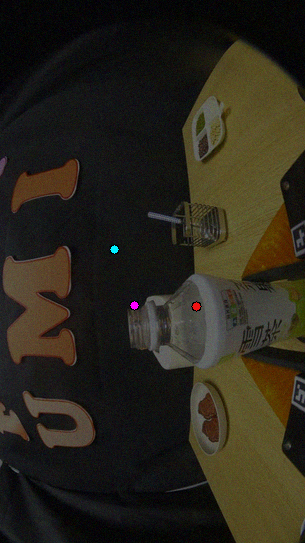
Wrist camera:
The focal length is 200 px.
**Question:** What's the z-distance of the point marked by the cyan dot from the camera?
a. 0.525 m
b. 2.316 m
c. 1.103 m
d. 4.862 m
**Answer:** a

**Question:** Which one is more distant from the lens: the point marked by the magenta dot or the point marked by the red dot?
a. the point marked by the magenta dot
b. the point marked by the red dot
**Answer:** a

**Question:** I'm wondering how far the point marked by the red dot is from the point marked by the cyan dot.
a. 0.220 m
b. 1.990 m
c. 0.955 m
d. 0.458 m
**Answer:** d

